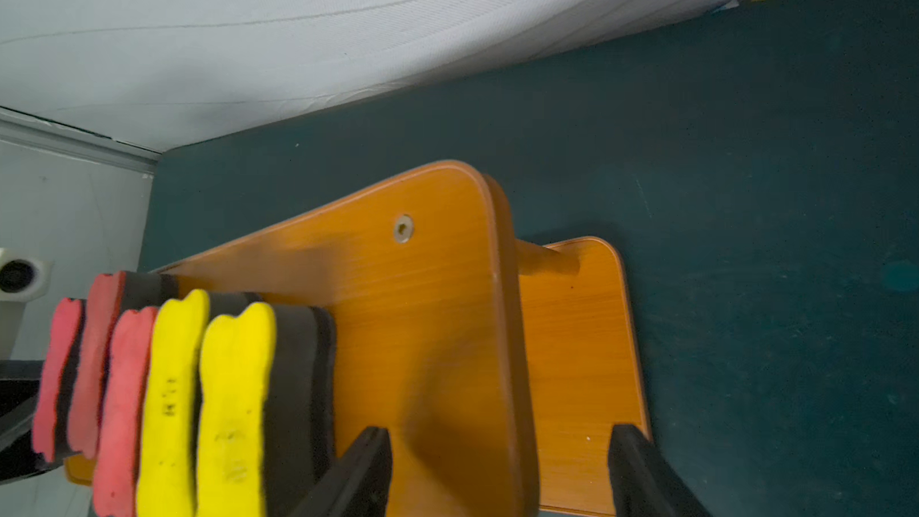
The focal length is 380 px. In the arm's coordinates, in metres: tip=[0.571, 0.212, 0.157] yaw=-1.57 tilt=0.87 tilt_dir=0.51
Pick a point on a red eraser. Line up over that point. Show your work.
Red eraser: pixel (129, 365)
Spot straight below the gripper: (503, 459)
Gap right in the image ≈ -0.156 m
Gap up in the image ≈ 0.016 m
Image right, in the arm's axes = (cos(yaw), sin(yaw)) = (cos(-1.57), sin(-1.57)) = (0.001, -1.000)
Image up, in the arm's axes = (-sin(yaw), cos(yaw)) = (1.000, 0.001)
Move = gap right * image right + gap up * image up = -0.156 * (0.001, -1.000) + 0.016 * (1.000, 0.001) = (0.016, 0.156) m
Target = tip + move = (0.571, 0.212) + (0.016, 0.156) = (0.587, 0.368) m
Length of the move = sqrt(0.016^2 + 0.156^2) = 0.157 m
Lined up before the move (within 0.02 m)? 0.157 >= 0.02, so no
